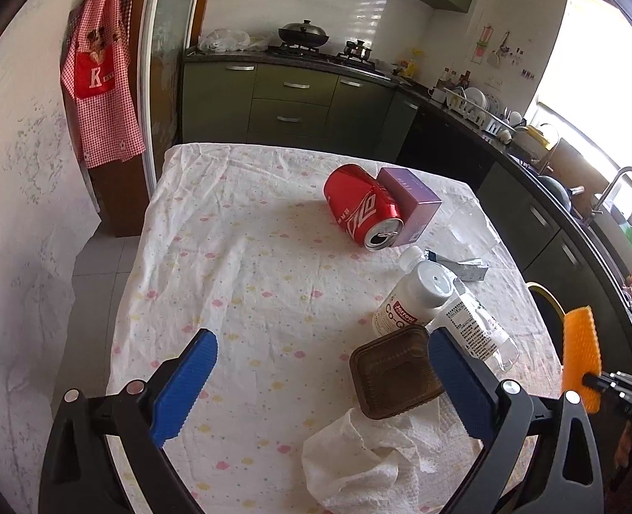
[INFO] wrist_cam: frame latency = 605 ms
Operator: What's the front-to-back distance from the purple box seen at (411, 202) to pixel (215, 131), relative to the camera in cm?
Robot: about 102.4cm
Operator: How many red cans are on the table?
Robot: There is one red can on the table.
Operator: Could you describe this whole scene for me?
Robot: A table with a spotted white cloth stands in a kitchen, holding a red can, a purple box, a white bottle, a clear plastic bottle, a brown tray and a crumpled paper towel. Dark gripper jaws with blue pads reach in from the bottom, and green cabinets with a dark countertop run along the back and right. A red checked apron hangs on the left.
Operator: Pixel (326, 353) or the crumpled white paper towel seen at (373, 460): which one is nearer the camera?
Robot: the crumpled white paper towel seen at (373, 460)
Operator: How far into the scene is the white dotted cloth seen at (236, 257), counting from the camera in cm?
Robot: about 26.9cm
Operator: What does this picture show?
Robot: It shows a gripper with blue pads in front of a kitchen table scattered with a can, a box, bottles, a tray and a paper towel.
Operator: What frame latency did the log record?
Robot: The log recorded a frame latency of 605 ms.
